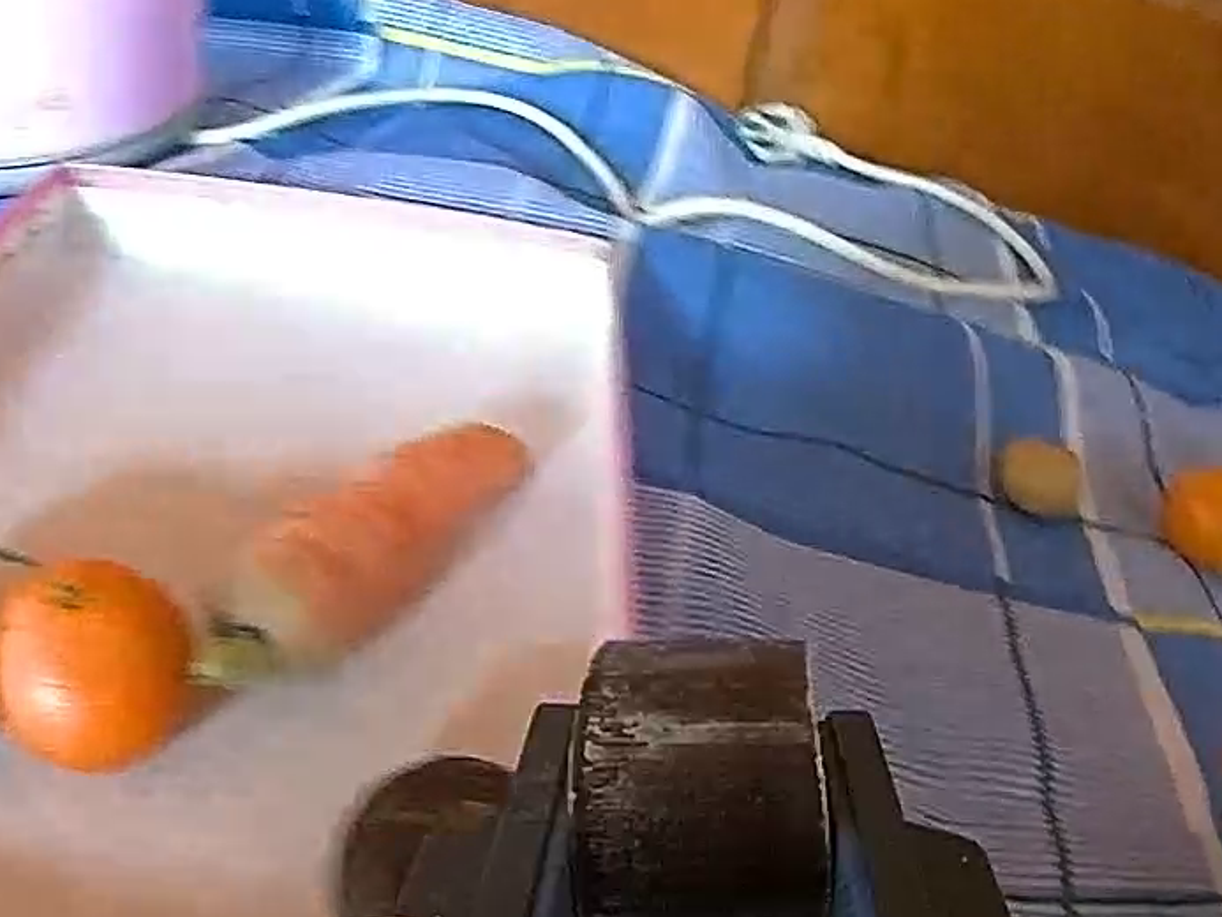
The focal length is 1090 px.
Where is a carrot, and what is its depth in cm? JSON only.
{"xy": [337, 565], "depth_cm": 19.7}
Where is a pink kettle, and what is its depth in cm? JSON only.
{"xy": [23, 0], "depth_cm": 30.8}
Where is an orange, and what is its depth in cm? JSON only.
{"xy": [83, 669], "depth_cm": 15.7}
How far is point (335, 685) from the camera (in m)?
0.204
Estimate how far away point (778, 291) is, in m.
0.379
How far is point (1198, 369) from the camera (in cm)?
45.6
